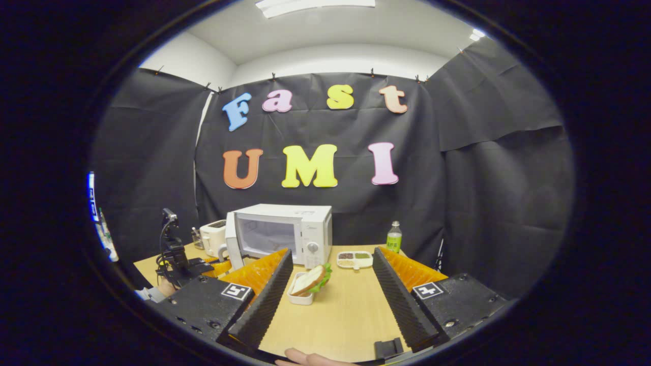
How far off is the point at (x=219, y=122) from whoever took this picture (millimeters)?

It's roughly 919 mm from the lens.

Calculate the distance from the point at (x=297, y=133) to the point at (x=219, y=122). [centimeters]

My estimate is 63.1 cm.

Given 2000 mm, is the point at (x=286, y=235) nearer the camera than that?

Yep

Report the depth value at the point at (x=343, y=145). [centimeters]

That's 100.8 cm.

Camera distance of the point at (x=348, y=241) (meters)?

Depth: 0.966 m.

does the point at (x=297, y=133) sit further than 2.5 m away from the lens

Nope

